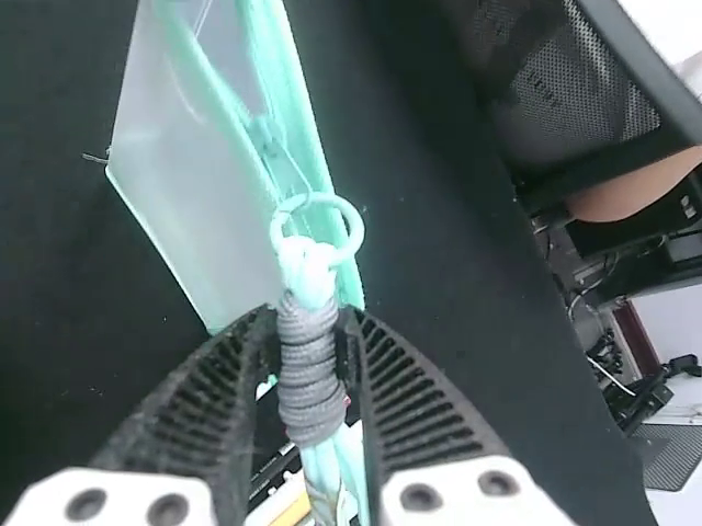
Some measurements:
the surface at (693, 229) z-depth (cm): 128.8
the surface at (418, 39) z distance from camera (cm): 51.7
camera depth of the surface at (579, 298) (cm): 145.1
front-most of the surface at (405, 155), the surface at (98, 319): surface at (98, 319)
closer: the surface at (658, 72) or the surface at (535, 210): surface at (658, 72)
